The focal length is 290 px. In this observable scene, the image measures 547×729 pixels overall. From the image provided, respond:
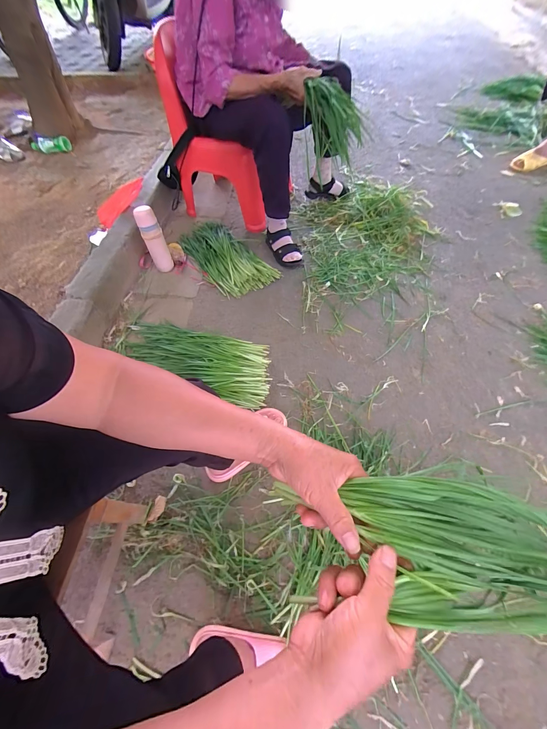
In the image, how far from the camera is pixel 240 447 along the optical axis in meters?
0.29

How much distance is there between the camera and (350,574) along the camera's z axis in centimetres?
24.6

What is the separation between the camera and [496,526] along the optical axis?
23.9 cm

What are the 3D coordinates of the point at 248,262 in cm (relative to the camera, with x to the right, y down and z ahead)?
(-9.5, -38.2, 107.1)

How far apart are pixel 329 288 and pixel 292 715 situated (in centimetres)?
100.0

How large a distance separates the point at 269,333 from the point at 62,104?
2.03 meters

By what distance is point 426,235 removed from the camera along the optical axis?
1168 millimetres

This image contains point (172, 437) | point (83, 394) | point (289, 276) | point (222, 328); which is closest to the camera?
point (83, 394)

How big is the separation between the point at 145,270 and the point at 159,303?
18.4cm

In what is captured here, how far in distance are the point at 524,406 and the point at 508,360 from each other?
0.15 m

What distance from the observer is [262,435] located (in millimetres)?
290

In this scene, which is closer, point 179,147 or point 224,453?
point 224,453

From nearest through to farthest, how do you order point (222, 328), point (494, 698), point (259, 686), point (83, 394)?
point (259, 686) → point (83, 394) → point (494, 698) → point (222, 328)

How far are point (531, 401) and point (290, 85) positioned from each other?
3.611 feet

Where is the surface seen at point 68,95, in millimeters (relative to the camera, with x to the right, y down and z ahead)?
(-1183, -1549, 1652)

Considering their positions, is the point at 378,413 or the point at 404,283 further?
the point at 404,283

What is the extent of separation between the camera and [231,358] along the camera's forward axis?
0.85 meters

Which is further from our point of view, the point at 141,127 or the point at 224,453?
the point at 141,127

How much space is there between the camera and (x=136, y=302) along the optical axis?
3.461 ft

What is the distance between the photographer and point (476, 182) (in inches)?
55.06

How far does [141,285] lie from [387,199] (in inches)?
41.12

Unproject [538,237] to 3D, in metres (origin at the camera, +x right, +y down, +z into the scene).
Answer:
(1.060, -0.509, 1.148)

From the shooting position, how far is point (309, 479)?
26.5cm
